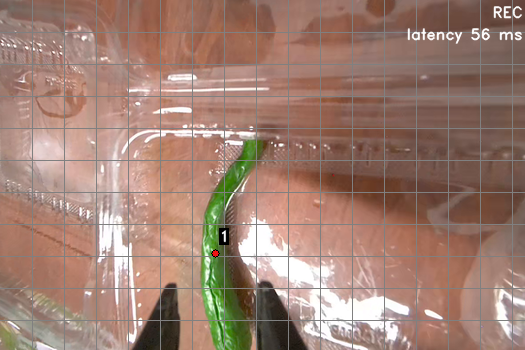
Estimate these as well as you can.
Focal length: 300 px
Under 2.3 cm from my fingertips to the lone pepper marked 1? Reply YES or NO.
NO
